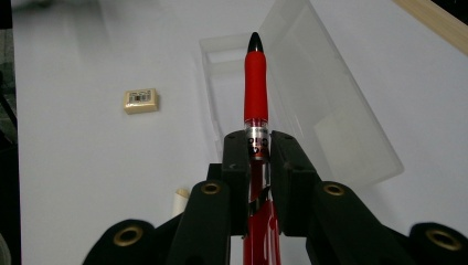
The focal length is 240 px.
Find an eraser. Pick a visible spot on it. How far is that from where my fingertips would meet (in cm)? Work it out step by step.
Where the fingertips would meet: pixel (252, 146), depth ≈ 11.2 cm
Eraser: pixel (140, 99), depth ≈ 24.8 cm
Ahead = object depth − fingertip depth = 24.8 − 11.2 = 13.6 cm
Right of the fingertips ≈ -10.5 cm
Down from the fingertips ≈ -4.0 cm
Total distance = √(ahead² + right² + down²) = √(13.6² + (-10.5)² + (-4.0)²) = 17.6 cm
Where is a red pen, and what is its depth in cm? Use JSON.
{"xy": [261, 240], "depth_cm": 8.1}
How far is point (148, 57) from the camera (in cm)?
29.5
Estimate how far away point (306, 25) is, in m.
0.210
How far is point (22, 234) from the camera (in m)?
0.198
